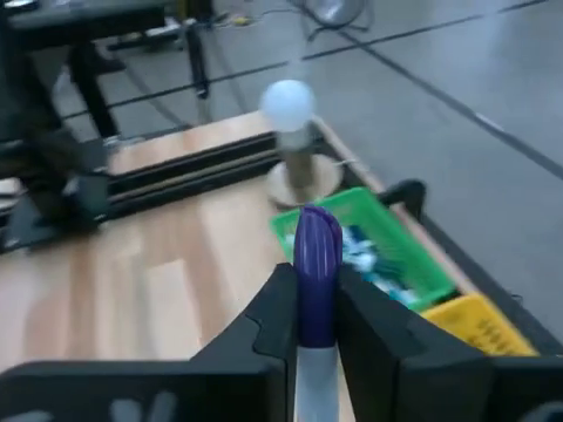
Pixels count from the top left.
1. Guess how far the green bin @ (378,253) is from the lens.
The z-distance from the camera to the green bin @ (378,253) is 389 mm.
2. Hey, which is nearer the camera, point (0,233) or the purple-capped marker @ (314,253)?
Of point (0,233) and the purple-capped marker @ (314,253), the shallower in depth is the purple-capped marker @ (314,253).
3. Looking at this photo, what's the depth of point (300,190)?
Point (300,190) is at a depth of 482 mm.
